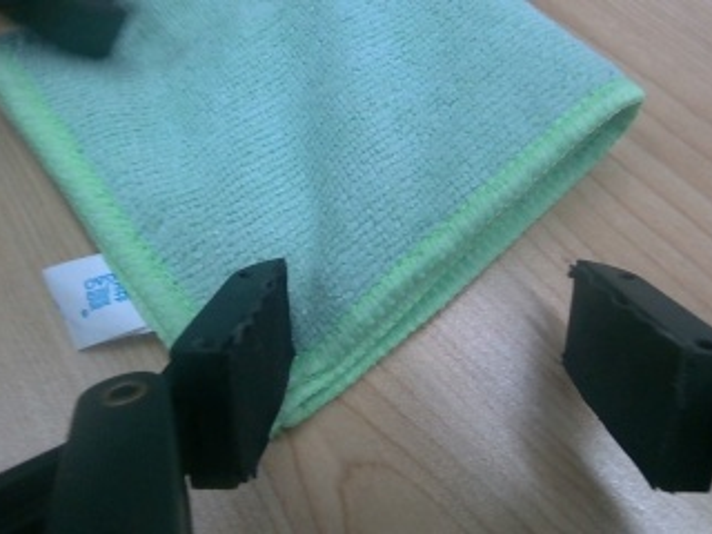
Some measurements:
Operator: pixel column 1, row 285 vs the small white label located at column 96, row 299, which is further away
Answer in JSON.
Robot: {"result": "pixel column 1, row 285"}
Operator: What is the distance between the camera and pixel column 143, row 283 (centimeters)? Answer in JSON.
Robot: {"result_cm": 9.7}
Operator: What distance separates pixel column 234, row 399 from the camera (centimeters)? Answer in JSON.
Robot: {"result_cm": 6.5}
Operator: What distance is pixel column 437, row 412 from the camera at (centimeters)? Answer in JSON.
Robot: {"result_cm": 10.4}
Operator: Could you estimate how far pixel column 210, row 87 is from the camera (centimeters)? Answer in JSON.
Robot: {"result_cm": 11.6}
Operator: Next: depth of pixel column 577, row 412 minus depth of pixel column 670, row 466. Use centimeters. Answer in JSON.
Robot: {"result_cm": 3.7}
